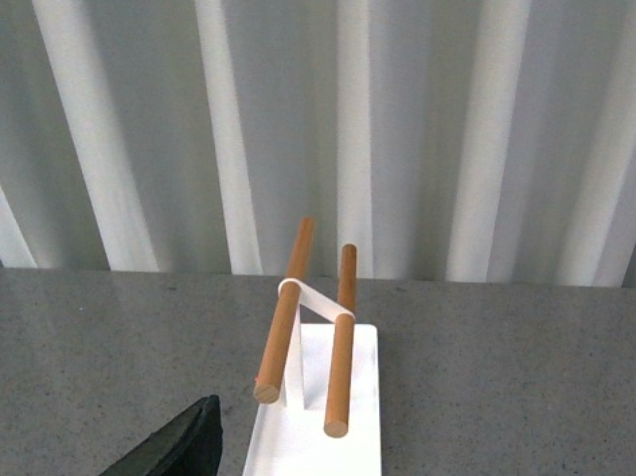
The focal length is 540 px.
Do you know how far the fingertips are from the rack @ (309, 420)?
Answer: About 39.3 centimeters.
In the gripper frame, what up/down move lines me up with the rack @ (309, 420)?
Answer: Down by 25.8 centimeters.
